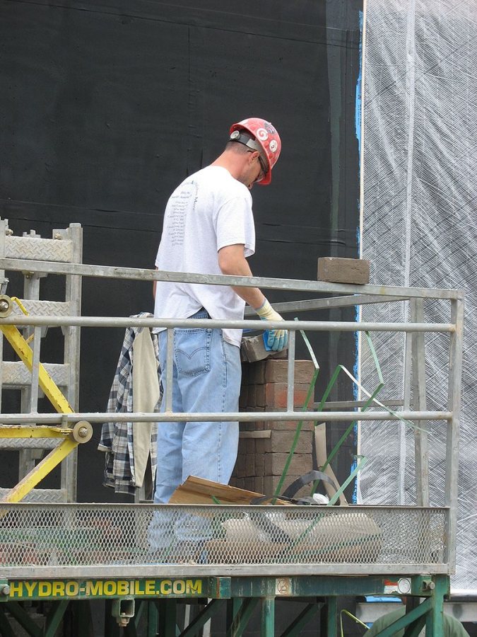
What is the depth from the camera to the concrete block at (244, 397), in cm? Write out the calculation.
Edges: (244, 385), (243, 409)
Physical size across the view ≈ 12.1 cm
Apparent size = √((244 - 243)² + (409 - 385)²) = 24 px
Focal length ≈ 2190 px
Distance from the camera = focal length · physical size / apparent size = 2190 · 12.1 / 24 = 1104.1 cm
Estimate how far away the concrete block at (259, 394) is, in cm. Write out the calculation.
Edges: (260, 384), (259, 407)
Physical size across the view ≈ 11.1 cm
Apparent size = √((260 - 259)² + (407 - 384)²) = 23 px
Distance from the camera = focal length · physical size / apparent size = 2190 · 11.1 / 23 = 1056.9 cm
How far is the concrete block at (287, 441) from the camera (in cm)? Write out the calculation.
Edges: (268, 441), (312, 442)
Physical size across the view ≈ 21.6 cm
Apparent size = √((312 - 268)² + (442 - 441)²) = 44 px
Distance from the camera = focal length · physical size / apparent size = 2190 · 21.6 / 44 = 1075.1 cm
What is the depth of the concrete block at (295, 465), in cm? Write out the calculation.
Edges: (264, 464), (312, 464)
Physical size across the view ≈ 23.6 cm
Apparent size = 312 - 264 = 48 px
Distance from the camera = focal length · physical size / apparent size = 2190 · 23.6 / 48 = 1076.8 cm
